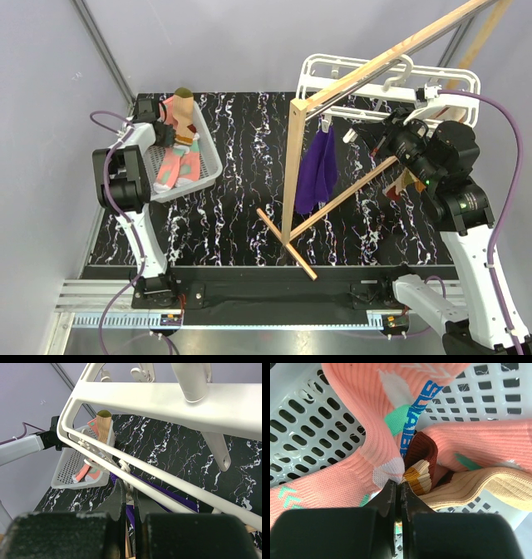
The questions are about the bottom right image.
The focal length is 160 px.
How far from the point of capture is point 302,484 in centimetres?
13.2

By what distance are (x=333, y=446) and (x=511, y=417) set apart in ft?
0.437

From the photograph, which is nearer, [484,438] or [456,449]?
[484,438]

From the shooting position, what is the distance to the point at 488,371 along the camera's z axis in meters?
0.086

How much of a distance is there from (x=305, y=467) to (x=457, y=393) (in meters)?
0.133

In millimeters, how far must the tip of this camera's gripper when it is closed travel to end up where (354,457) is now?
47

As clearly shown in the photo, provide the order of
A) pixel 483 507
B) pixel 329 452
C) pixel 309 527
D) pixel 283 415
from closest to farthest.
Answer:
1. pixel 309 527
2. pixel 283 415
3. pixel 329 452
4. pixel 483 507

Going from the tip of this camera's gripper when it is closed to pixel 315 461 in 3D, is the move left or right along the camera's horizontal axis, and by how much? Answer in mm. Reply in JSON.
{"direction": "left", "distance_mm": 71}

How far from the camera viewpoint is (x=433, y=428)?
0.149m

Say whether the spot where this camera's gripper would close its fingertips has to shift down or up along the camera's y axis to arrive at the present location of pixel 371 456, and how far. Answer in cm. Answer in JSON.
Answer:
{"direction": "up", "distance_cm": 2.4}

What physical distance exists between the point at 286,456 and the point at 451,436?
0.138m

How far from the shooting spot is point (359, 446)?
0.146 meters

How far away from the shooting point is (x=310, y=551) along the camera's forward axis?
2.8 cm

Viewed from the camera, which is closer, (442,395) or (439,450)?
(442,395)

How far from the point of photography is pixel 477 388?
9.8 centimetres

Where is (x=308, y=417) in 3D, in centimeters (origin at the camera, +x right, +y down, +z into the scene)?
(-7.0, -3.4, 11.9)

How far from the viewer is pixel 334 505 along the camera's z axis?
139 millimetres

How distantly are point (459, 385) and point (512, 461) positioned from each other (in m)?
0.071

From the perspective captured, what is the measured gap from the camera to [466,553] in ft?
0.100

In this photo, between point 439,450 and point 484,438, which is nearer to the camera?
point 484,438

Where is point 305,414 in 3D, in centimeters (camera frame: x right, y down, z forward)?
(-7.1, -3.6, 11.7)

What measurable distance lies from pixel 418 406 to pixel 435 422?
0.031m

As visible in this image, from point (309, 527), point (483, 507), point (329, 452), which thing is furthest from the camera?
point (483, 507)

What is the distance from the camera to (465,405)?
0.377 ft

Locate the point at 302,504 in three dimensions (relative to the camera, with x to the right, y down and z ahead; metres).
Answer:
(-0.083, 0.035, 0.133)

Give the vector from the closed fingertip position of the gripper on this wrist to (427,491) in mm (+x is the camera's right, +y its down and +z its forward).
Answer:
(27, 10, 8)

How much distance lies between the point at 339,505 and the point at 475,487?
0.123 m
